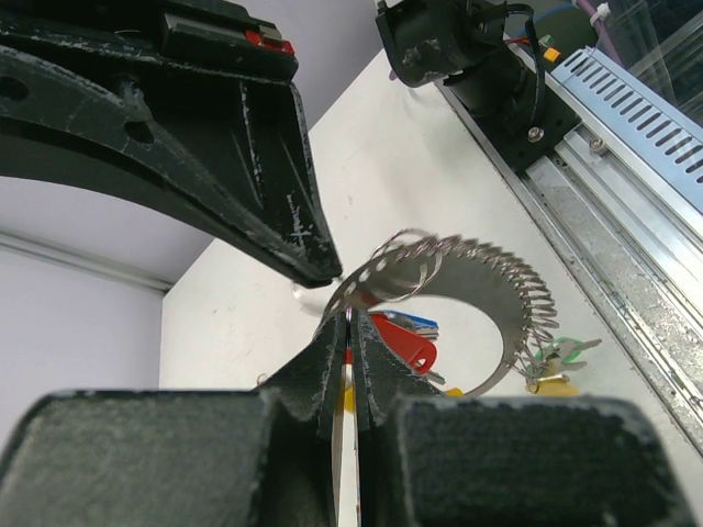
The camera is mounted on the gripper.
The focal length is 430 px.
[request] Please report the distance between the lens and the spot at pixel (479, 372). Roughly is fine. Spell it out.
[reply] three hundred sixty-three millimetres
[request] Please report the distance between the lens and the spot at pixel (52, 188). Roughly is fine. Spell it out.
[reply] seven hundred thirty-seven millimetres
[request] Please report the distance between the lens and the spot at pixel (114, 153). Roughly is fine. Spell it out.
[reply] one hundred forty-three millimetres
